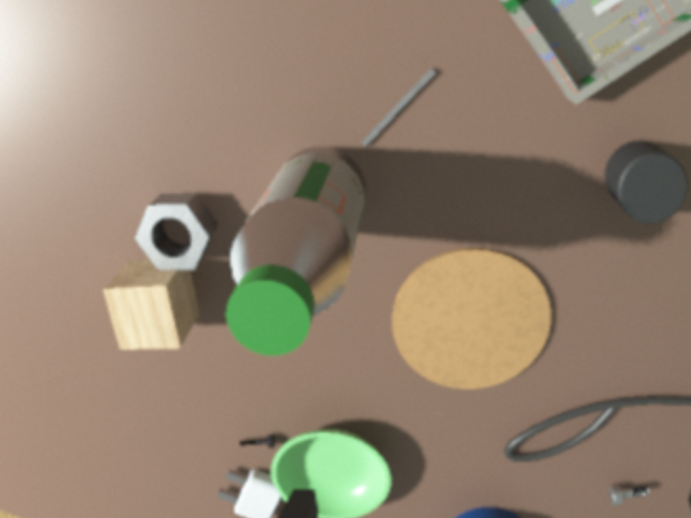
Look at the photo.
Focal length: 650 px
Let me know the depth of the cube @ (150, 306). No need to be exact. About 353 mm from the camera.
Any idea how far the cube @ (150, 306) is from the cylinder @ (646, 182)? No need to be exact. I get 274 mm.
Between the cylinder @ (646, 182) and the bottle @ (296, 250), which is further from where the shot was taken? The cylinder, I'd say.
